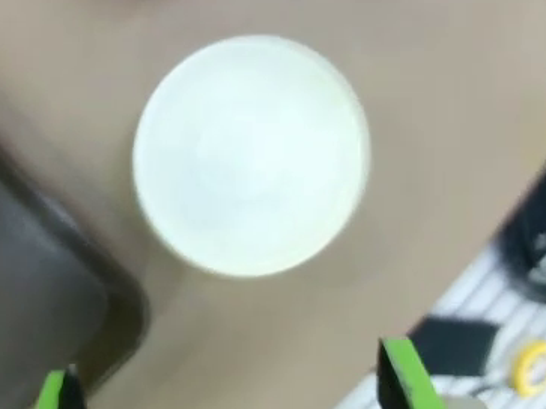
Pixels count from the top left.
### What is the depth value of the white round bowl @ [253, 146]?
0.257 meters

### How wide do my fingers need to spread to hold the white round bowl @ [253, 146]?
0.115 meters

